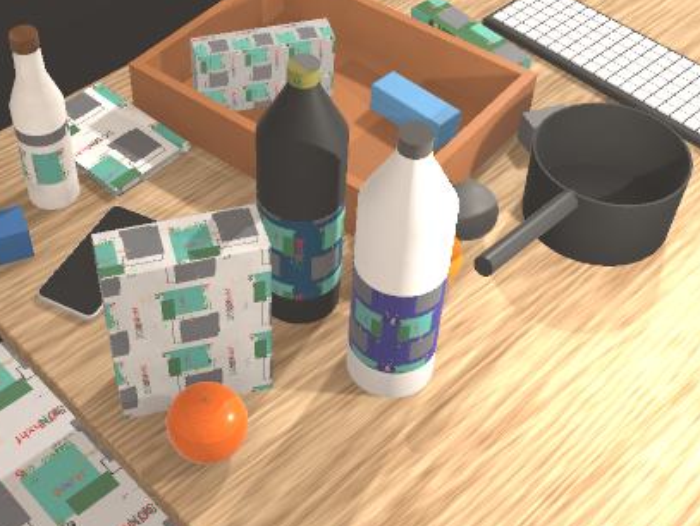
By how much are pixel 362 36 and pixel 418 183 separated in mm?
604

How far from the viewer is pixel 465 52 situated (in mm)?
1397

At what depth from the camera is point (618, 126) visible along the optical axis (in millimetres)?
1318

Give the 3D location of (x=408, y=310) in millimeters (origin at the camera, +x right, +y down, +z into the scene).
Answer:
(53, 43, 1025)

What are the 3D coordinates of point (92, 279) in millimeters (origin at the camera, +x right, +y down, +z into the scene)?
(-281, 18, 1199)

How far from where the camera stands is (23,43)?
44.08 inches

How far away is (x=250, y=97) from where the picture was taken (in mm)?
1395

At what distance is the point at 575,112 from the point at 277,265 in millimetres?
416

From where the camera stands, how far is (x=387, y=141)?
1379mm

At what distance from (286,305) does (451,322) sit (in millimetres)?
177

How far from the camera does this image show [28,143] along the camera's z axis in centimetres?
120.3

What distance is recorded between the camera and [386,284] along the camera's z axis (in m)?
1.00

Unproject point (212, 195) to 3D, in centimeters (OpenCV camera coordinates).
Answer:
(-16.2, -8.0, 130.7)

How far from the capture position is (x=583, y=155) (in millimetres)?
1355

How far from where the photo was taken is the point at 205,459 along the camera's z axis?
1.03 metres

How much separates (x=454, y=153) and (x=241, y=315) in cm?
36.8
